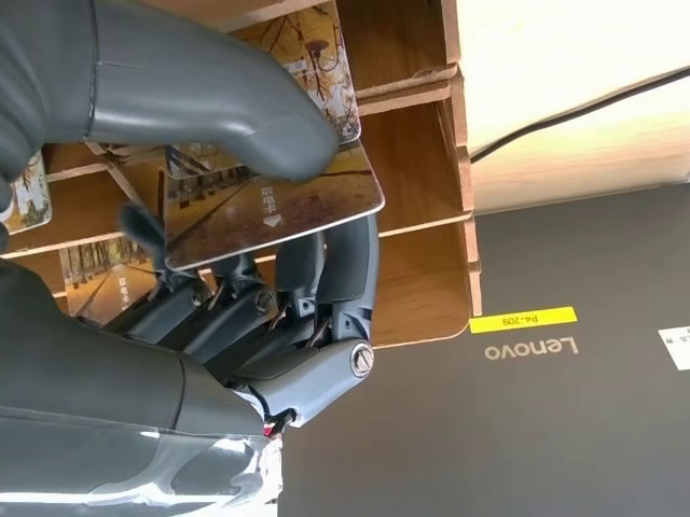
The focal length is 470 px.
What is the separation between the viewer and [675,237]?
0.357 meters

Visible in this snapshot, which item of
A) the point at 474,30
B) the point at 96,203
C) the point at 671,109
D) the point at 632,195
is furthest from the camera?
the point at 632,195

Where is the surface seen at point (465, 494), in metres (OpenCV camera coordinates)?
(0.072, 0.143, 0.279)

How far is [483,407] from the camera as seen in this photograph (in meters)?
0.309

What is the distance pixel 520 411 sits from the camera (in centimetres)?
30.3

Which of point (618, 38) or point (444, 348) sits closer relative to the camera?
point (618, 38)

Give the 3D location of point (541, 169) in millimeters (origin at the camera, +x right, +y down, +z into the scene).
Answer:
(148, -67, 356)

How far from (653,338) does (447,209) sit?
0.754 feet

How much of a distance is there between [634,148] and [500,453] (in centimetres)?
23.3

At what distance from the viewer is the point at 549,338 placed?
1.079 ft

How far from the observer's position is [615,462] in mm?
274

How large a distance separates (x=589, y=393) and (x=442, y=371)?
9.3cm

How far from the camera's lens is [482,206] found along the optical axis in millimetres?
401

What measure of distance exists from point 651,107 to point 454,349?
20.1cm

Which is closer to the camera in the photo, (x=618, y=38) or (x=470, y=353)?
(x=618, y=38)

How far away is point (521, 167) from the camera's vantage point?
13.78 inches

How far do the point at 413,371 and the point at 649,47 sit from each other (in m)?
0.239

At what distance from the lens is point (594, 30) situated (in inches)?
9.37

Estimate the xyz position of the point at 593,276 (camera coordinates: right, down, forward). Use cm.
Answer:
(18.5, 1.3, 35.1)

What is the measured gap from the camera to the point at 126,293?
0.177 meters

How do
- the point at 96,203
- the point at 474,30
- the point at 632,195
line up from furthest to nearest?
the point at 632,195
the point at 474,30
the point at 96,203

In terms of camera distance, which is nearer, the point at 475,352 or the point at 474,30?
the point at 474,30
